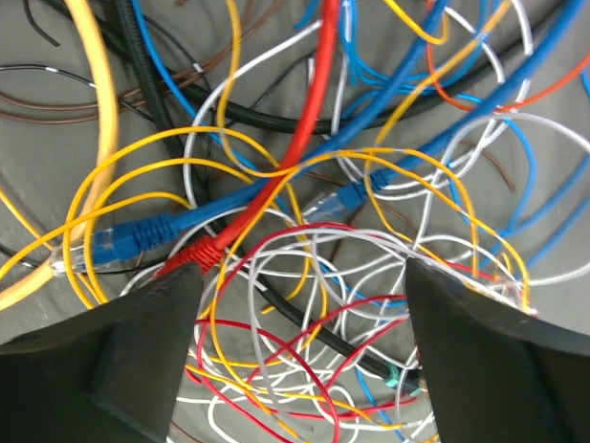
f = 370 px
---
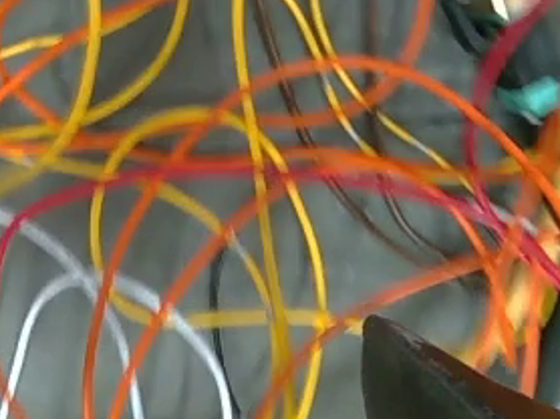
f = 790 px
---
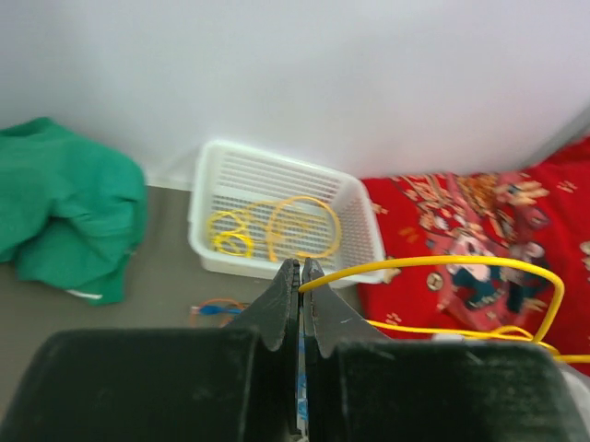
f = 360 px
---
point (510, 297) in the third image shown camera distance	73.7 cm
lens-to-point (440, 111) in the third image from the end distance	17.3 cm
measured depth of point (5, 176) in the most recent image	44.3 cm
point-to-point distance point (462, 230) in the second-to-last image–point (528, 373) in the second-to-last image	3.6 cm
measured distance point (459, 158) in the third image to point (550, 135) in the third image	21.4 cm
